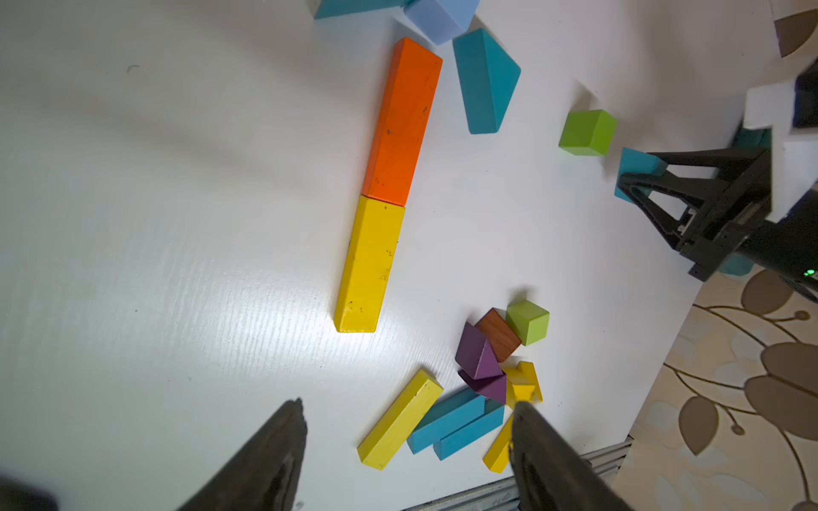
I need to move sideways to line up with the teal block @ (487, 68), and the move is five centimetres right.
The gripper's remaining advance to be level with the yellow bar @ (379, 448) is nine centimetres.
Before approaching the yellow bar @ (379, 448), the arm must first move three centimetres left and seventeen centimetres down.
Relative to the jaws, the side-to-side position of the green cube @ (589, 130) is sixteen centimetres right.
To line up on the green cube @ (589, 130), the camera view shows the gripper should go up.
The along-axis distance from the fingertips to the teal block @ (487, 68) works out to fifteen centimetres.
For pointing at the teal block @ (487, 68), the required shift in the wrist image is up.
